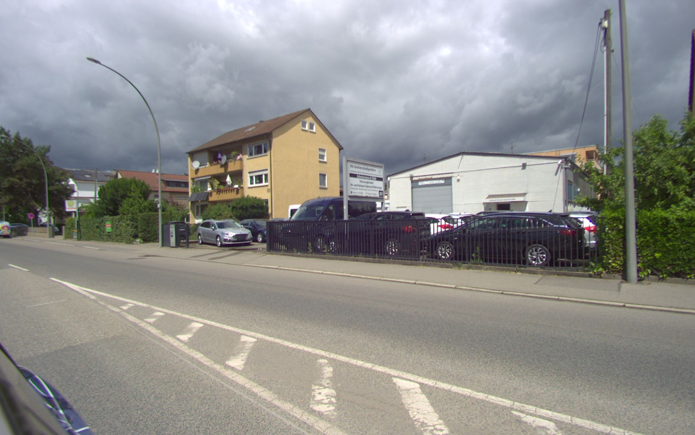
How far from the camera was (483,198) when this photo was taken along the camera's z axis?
3040 cm

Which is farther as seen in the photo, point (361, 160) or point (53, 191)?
point (53, 191)

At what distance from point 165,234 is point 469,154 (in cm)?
2395

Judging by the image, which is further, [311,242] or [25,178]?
[25,178]

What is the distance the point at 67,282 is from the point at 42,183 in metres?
46.1

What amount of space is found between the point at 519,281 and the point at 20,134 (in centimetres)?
5822

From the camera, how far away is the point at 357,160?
14.2 meters

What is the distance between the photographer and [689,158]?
7.73 meters

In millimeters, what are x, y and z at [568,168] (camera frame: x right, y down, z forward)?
(15983, -3482, 26698)

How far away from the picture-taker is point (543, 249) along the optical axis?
9.90 meters

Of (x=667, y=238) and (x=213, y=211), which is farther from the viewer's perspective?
(x=213, y=211)

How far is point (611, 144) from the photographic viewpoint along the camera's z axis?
944 centimetres

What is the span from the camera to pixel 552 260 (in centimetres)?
978

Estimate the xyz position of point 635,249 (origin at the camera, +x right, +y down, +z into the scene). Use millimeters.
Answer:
(6088, 651, 7835)

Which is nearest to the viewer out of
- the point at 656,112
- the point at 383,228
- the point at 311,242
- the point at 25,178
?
the point at 656,112

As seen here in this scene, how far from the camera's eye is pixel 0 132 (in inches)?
1707

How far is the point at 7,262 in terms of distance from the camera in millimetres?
14657

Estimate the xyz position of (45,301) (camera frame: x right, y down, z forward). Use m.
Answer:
(-5.74, 1.55, 6.86)

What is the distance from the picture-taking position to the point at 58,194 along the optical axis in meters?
52.8

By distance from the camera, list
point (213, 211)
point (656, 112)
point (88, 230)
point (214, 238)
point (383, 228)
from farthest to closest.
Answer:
1. point (213, 211)
2. point (88, 230)
3. point (214, 238)
4. point (383, 228)
5. point (656, 112)

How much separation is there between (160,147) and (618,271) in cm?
2232

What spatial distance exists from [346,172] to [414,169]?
2178 cm

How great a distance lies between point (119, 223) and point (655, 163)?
94.6 ft
